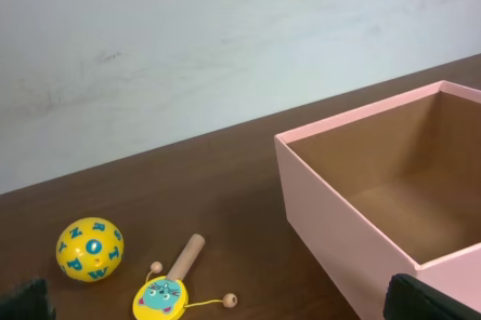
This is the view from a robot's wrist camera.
Operator: As seen in the frame, on which horizontal side of the wooden handle are the fingertips?
Robot: Right
Operator: From the gripper, is the one-eyed yellow ball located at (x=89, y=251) toward the right or left edge of the image?
Robot: Left
Operator: do the fingertips undershoot the wooden handle when the gripper goes 500 millimeters forward? Reply YES or NO.
Robot: NO
